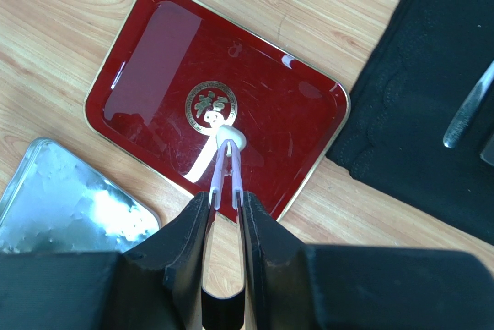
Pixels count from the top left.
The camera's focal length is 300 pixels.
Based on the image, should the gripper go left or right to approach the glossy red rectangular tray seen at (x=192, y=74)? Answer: left
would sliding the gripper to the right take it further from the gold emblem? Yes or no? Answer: Yes
